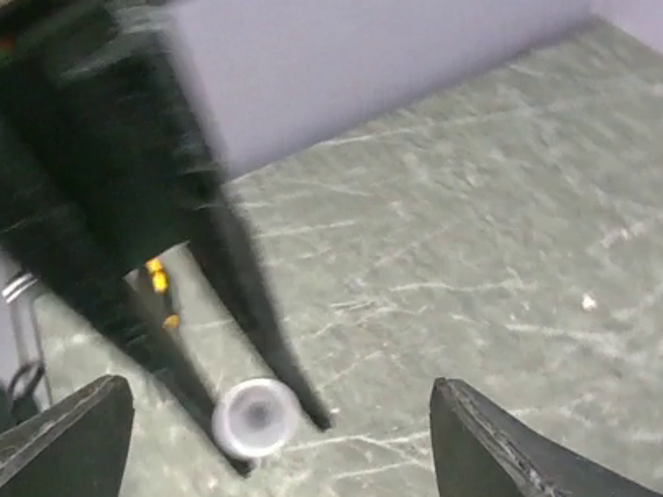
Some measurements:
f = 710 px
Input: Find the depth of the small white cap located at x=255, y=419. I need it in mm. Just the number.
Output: 181
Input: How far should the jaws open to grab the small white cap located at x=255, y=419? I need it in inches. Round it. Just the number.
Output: 1
